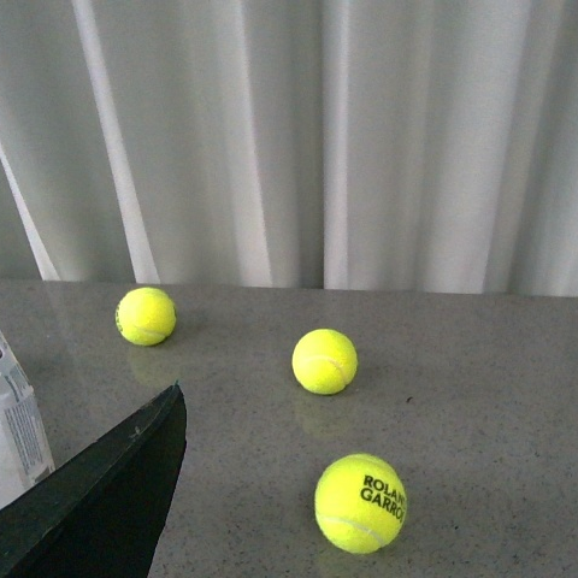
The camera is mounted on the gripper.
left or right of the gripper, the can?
left

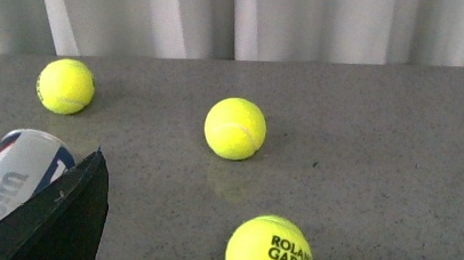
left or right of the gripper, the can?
left

